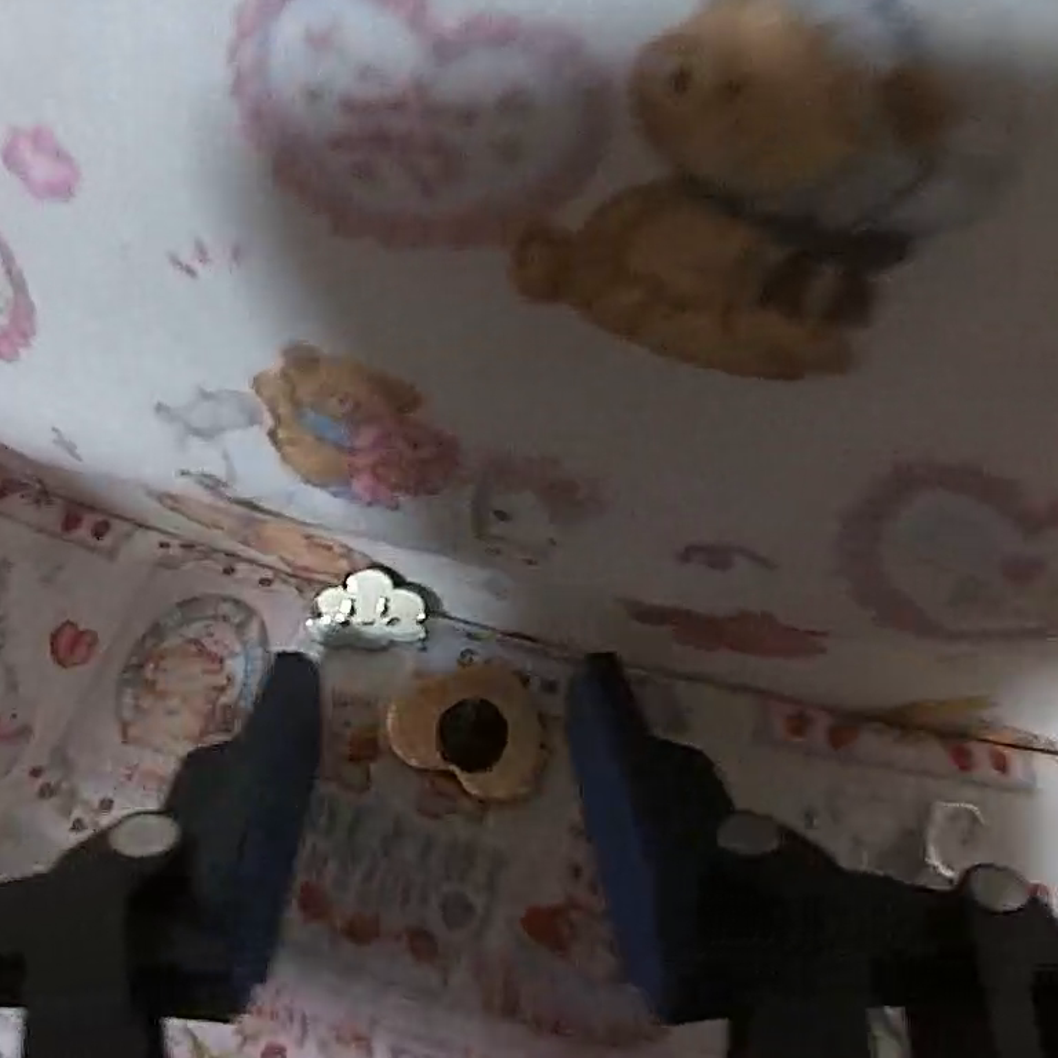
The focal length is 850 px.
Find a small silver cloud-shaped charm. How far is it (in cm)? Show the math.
Pixel: (369, 609)
Endpoints: (312, 609), (430, 609)
Size in the image = 430 − 312 = 118 px
Real size ≈ 1.9 cm
Distance from the camera = focal length × real size ÷ size in the image = 850 × 1.9 ÷ 118 = 13.7 cm
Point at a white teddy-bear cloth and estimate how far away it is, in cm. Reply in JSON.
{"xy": [175, 109], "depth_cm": 6.5}
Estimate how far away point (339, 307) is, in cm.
7.8
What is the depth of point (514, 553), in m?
0.101
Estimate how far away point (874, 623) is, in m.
0.089
